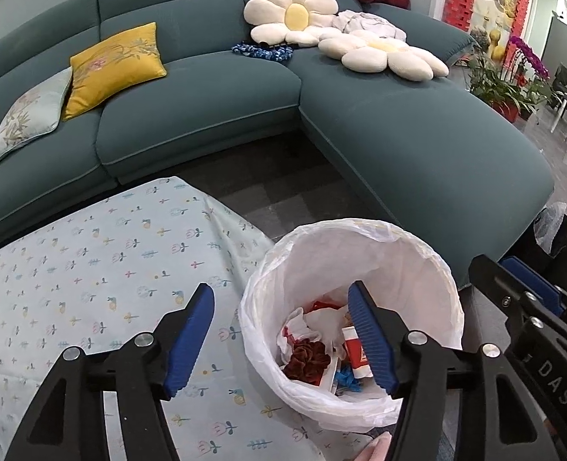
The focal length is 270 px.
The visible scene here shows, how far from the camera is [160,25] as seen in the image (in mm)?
850

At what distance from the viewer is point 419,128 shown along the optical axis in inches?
22.73

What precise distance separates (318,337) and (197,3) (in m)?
1.400

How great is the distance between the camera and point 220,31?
0.964 m

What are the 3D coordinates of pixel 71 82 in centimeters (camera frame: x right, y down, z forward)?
(-89.7, -60.8, 73.4)

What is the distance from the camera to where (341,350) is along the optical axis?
1.329 ft

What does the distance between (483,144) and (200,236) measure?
0.729 meters

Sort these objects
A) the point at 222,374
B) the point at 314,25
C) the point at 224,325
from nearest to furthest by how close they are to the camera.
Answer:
1. the point at 222,374
2. the point at 224,325
3. the point at 314,25

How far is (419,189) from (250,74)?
64.8 centimetres

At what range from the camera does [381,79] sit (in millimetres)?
720

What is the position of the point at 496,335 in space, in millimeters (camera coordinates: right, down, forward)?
(460, 235, 413)

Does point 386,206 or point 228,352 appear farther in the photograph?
point 386,206

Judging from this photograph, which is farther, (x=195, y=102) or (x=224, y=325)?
(x=195, y=102)

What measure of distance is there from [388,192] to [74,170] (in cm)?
89.2

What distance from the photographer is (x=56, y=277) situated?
306 mm

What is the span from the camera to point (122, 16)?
775 millimetres

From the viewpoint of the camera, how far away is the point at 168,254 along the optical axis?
340 mm

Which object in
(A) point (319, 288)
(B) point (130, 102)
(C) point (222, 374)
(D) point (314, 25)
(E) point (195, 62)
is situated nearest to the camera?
(C) point (222, 374)

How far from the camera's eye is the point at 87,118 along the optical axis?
0.685 metres

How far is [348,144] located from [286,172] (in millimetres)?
464

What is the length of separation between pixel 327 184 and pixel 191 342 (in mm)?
1011

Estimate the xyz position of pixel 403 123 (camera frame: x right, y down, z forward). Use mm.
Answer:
(305, -267, 592)

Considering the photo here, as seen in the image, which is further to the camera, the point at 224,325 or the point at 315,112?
the point at 315,112
